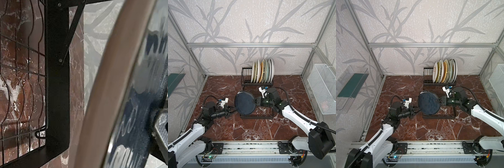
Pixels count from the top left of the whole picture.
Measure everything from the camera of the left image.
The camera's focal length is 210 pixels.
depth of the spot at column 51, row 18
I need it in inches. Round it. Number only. 16
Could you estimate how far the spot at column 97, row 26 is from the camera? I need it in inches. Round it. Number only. 33
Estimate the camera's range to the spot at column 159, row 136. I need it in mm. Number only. 185
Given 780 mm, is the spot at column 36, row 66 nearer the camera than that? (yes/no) yes
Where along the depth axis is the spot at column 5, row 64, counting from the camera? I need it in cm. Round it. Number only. 32
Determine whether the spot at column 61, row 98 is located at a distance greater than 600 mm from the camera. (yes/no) no
